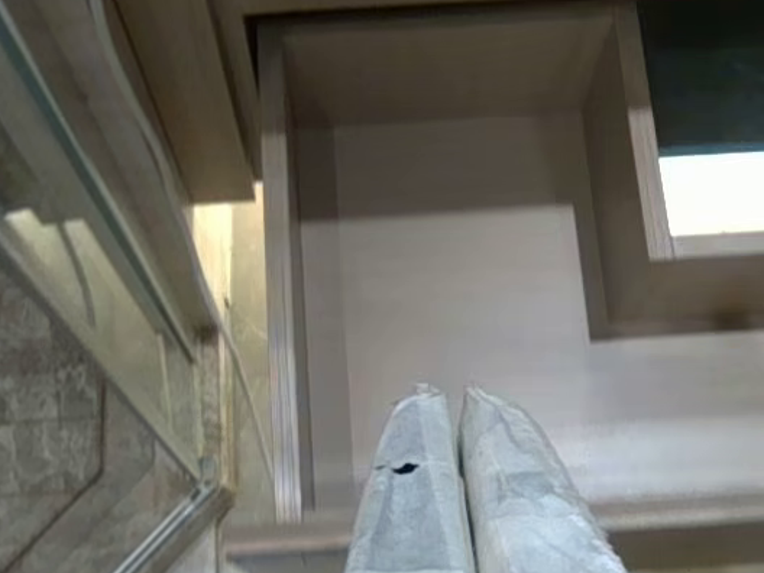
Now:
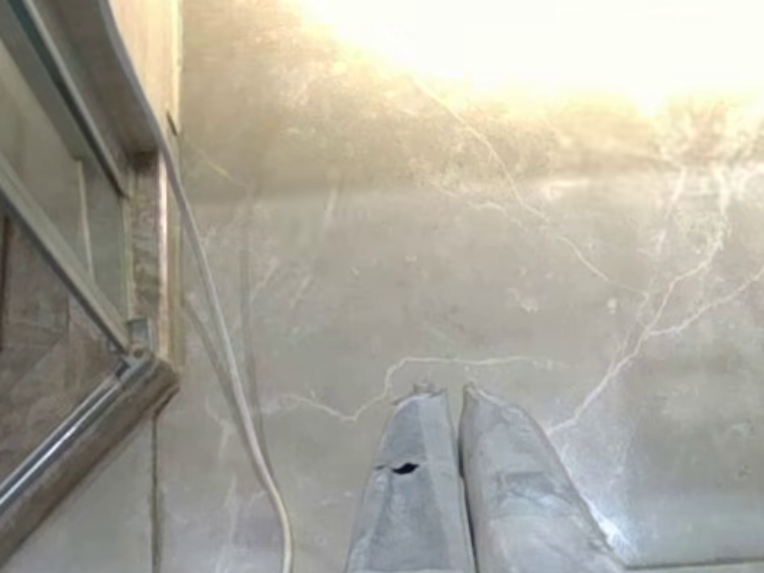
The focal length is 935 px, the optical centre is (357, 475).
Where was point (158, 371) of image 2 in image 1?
[221, 494]
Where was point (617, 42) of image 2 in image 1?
hidden
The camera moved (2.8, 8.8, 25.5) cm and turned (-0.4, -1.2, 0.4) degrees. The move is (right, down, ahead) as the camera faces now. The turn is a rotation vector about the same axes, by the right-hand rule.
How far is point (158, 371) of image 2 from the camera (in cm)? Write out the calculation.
Match in image 1: (221, 494)
Lens distortion: small
Without the rotation = (221, 494) rotated by (0.4, 1.2, -0.4) degrees = (241, 488)
Parallax in y = 488 − 371 = 117 px
Pixels from centre = 488 − 475 = 13 px
Depth = (focal length × move down − pixels from centre × move ahead) ÷ parallax = (935 × 8.8 − 13 × 25.5) ÷ 117 = (8228 − 331.5) ÷ 117 = 7896.5 ÷ 117 = 67.5 cm
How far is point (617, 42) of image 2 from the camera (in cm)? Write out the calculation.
Match in image 1: hidden, so can't triangulate
Depth by eye ≈ 79.0 cm
